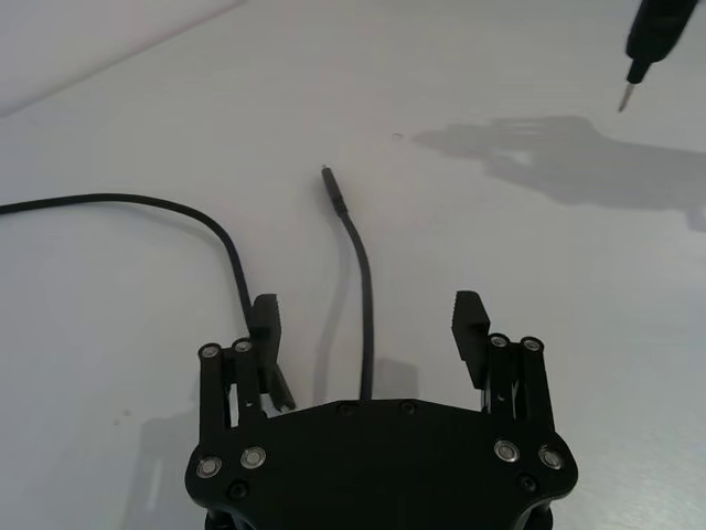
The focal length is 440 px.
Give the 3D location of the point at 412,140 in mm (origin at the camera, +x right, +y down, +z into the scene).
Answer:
(43, -90, 311)

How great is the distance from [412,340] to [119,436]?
0.130m

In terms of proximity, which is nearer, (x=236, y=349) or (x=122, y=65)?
(x=236, y=349)

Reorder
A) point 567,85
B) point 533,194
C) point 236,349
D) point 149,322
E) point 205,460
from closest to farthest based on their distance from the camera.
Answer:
1. point 205,460
2. point 236,349
3. point 149,322
4. point 533,194
5. point 567,85

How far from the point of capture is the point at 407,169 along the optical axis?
0.950 ft

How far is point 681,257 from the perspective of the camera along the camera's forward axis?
236 mm

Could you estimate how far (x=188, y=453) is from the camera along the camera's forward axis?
0.555 feet

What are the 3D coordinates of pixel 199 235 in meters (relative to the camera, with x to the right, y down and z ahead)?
(-0.088, -0.018, 0.251)

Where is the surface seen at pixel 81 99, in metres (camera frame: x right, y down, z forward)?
(-0.220, -0.136, 0.349)

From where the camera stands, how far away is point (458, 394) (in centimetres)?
18.7

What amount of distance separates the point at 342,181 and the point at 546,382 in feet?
0.610

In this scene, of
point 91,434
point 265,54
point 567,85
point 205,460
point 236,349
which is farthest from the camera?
point 265,54

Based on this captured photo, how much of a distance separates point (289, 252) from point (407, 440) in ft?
0.505

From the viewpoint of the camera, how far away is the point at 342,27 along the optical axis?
0.451 meters

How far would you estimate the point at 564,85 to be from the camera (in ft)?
1.190

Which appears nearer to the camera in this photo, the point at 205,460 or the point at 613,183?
the point at 205,460

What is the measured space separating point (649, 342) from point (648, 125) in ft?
0.671

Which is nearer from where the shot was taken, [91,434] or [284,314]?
[91,434]

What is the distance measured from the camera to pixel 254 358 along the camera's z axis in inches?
5.74

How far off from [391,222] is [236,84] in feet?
0.687

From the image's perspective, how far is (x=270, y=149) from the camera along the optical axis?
1.000 feet

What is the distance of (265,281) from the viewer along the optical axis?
228 millimetres

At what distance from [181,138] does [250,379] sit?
0.237 meters
